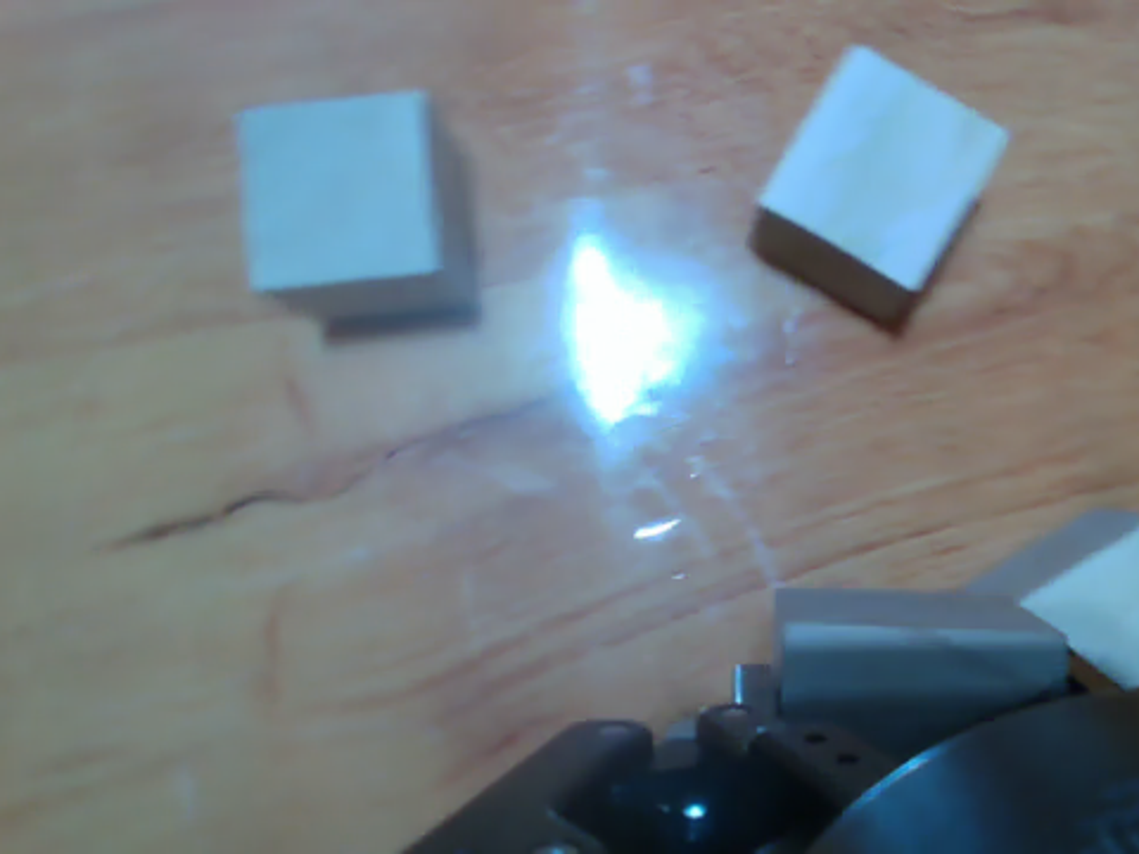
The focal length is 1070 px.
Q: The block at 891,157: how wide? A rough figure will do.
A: 5 centimetres.
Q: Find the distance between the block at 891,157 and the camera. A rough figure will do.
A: 29 centimetres.
